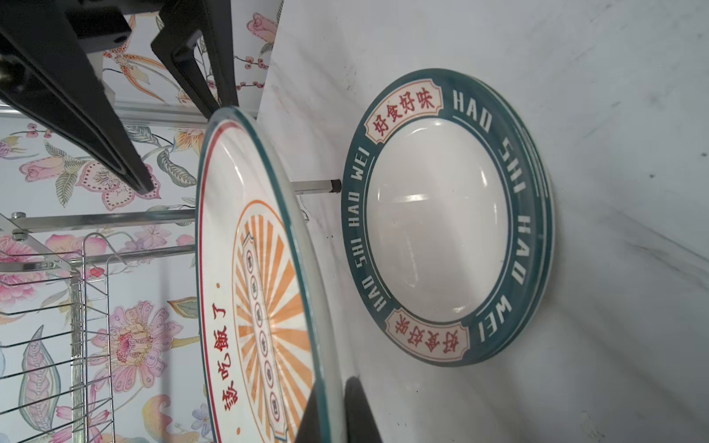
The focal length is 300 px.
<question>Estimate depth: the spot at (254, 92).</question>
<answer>74.9 cm</answer>
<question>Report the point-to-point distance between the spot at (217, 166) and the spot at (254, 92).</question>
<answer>67.1 cm</answer>
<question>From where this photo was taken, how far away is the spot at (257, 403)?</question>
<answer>16.1 cm</answer>
